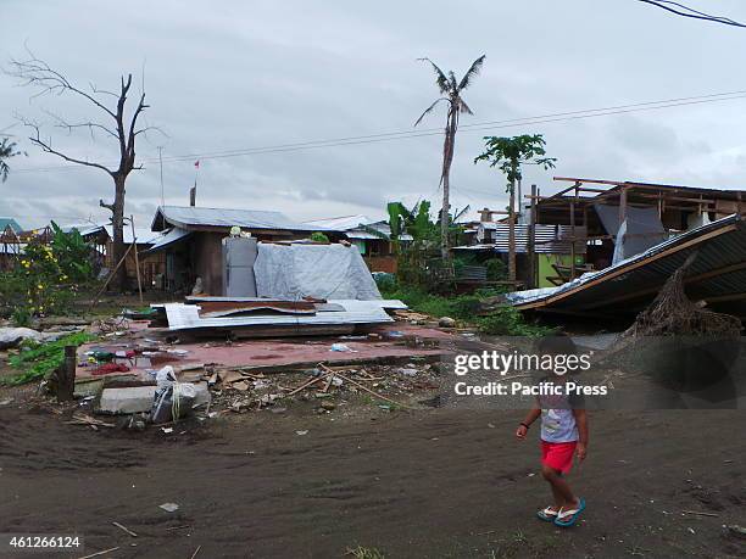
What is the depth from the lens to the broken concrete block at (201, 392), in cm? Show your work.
Edge pixels: (202, 381), (202, 407)
Actual size parallel to the image plane ≈ 25.7 cm
Apparent size = 407 - 381 = 26 px
Focal length ≈ 580 px
Distance = focal length × actual size / apparent size = 580 × 25.7 / 26 = 573.3 cm
